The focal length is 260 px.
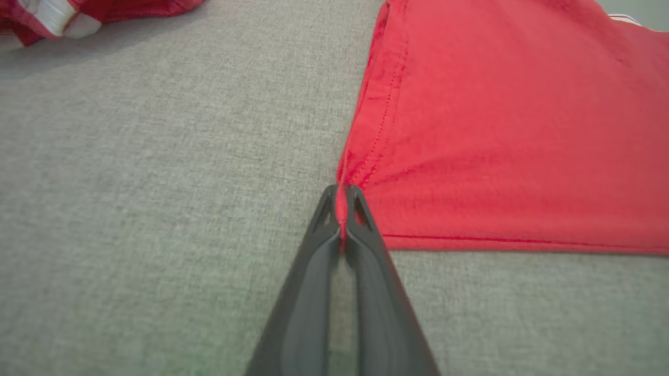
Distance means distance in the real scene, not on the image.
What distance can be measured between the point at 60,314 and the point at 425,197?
132 millimetres

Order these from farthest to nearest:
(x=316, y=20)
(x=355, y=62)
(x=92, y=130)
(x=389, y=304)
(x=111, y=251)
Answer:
(x=316, y=20) > (x=355, y=62) > (x=92, y=130) > (x=111, y=251) > (x=389, y=304)

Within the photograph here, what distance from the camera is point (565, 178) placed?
11.7cm

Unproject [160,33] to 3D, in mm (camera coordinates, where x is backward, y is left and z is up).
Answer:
(-151, 106, 90)

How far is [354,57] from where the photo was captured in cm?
15.1

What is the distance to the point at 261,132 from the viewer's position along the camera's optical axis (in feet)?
0.375

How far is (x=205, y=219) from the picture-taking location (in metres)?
0.093

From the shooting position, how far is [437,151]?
0.117m

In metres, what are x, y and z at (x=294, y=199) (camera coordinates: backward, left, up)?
(-0.100, 0.015, -0.007)

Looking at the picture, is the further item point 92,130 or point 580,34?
point 580,34

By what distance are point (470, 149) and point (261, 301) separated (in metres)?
0.110

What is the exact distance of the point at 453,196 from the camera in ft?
0.347

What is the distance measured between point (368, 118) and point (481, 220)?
66 millimetres

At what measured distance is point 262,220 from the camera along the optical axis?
0.310ft

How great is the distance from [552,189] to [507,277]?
0.052 meters

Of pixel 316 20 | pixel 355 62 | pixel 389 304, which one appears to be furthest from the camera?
pixel 316 20

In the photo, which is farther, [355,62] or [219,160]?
[355,62]

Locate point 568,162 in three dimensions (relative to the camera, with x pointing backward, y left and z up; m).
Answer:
(-0.122, -0.117, 0.009)

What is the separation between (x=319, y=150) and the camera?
0.368 ft

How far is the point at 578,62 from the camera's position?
0.561 feet

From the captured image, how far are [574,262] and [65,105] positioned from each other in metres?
0.235

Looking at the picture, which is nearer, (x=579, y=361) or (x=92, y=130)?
(x=579, y=361)

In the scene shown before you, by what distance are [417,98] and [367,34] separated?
6.6 cm
